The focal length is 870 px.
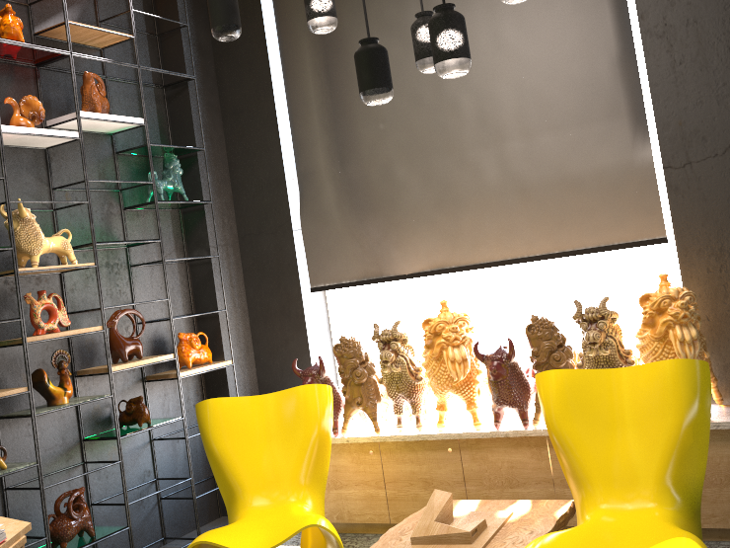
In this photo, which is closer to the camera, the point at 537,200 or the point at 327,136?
the point at 537,200

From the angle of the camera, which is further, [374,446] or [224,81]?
[224,81]

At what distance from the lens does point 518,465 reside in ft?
13.9

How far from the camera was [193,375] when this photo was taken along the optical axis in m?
5.08

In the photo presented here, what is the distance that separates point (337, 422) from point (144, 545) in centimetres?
132

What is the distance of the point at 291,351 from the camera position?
18.3ft

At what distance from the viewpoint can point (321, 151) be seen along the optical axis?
5374mm

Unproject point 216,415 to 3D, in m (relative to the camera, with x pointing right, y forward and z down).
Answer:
(-0.69, 4.09, 0.65)

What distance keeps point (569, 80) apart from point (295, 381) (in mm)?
2500

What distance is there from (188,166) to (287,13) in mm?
1153

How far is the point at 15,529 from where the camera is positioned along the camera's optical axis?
11.3 feet

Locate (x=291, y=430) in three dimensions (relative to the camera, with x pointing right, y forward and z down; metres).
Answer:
(-0.34, 4.09, 0.72)

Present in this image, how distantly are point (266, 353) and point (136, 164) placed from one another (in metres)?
1.46

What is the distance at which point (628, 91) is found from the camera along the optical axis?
4.45 metres

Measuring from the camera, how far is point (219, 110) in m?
5.72

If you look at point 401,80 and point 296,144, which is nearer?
point 401,80

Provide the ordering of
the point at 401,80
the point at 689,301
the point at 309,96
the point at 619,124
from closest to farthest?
the point at 689,301
the point at 619,124
the point at 401,80
the point at 309,96

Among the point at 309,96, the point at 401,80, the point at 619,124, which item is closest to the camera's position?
the point at 619,124

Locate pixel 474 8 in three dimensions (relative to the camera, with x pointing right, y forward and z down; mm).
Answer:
(612, 4816, -1490)

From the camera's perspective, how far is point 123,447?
16.2 feet

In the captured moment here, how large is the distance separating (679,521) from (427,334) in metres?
1.58

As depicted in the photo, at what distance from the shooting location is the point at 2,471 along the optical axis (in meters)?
3.98

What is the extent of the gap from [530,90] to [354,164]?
1.16 m
